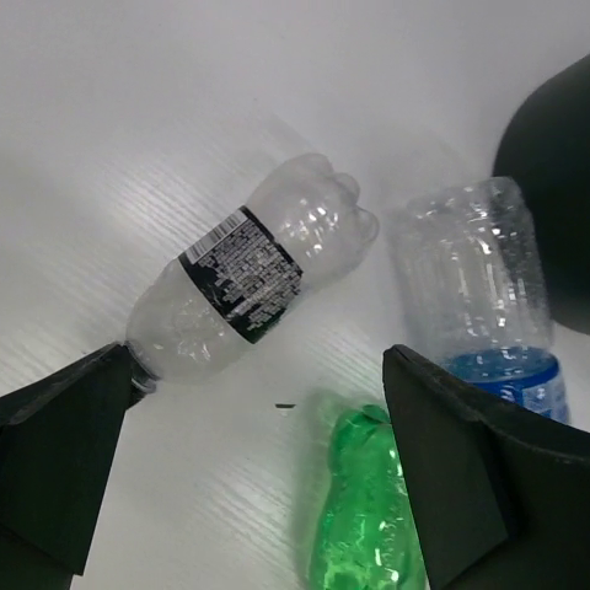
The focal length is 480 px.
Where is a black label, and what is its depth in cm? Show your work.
Position in the image: (242, 271)
Edge pixels: (209, 232), (281, 316)
Span in the image = √((281 − 209)² + (316 − 232)²) = 111 px
Physical span ≈ 5.1 cm
Depth = focal length × physical span / span in the image = 480 × 5.1 / 111 = 22.1 cm
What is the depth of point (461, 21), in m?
0.288
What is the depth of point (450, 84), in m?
0.288
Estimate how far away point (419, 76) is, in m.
0.285
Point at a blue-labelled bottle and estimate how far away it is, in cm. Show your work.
Position in the image: (475, 304)
Edge pixels: (408, 323), (545, 297)
Span in the image = √((545 − 408)² + (323 − 297)²) = 139 px
Physical span ≈ 7.5 cm
Depth = focal length × physical span / span in the image = 480 × 7.5 / 139 = 25.9 cm
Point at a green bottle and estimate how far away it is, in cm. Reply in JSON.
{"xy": [365, 550], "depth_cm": 23.7}
